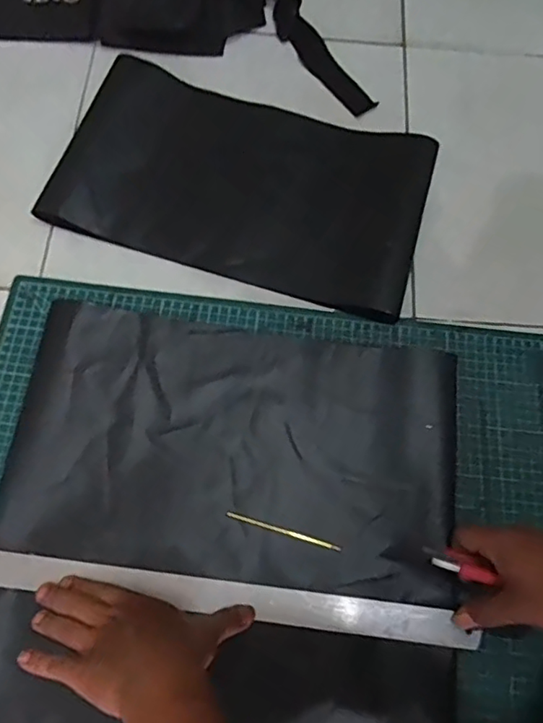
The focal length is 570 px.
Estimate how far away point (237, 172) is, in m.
0.615
